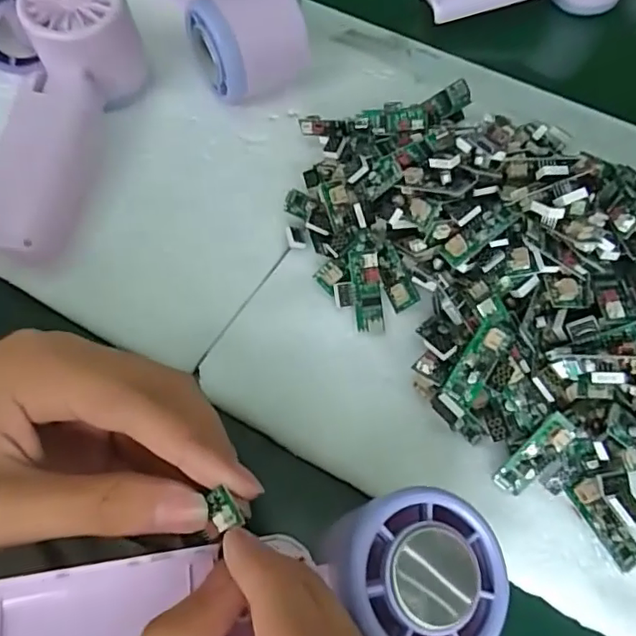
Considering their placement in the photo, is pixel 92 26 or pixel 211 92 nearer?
pixel 92 26

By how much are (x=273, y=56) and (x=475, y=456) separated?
0.828 ft

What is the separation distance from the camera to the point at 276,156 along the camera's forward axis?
32.7 cm

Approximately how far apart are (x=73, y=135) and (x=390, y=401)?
226 millimetres

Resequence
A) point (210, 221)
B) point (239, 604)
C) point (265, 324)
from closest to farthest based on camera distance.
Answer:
point (239, 604)
point (265, 324)
point (210, 221)

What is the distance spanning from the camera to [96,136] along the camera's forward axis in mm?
324

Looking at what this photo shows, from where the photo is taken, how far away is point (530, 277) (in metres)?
0.257

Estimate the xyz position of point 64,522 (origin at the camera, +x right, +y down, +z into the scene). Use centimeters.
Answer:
(-8.0, 6.4, 18.6)

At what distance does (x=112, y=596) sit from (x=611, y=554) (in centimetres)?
18.7

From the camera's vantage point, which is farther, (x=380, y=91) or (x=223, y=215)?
(x=380, y=91)

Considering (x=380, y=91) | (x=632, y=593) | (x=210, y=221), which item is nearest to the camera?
(x=632, y=593)

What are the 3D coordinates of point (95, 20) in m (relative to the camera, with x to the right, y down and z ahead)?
(-0.114, -0.153, 0.297)

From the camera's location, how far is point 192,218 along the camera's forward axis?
1.020ft

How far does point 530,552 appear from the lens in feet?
0.745

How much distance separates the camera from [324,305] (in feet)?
0.911

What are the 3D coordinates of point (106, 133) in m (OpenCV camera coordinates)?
(-0.119, -0.105, 0.328)

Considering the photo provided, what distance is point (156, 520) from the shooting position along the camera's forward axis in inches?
7.57

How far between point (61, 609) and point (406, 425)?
0.481 feet

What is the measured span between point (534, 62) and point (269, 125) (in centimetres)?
25.5

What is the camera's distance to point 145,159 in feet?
1.073

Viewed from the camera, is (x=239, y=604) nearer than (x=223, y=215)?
Yes

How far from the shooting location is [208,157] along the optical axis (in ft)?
1.082

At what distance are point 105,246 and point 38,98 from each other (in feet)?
0.300
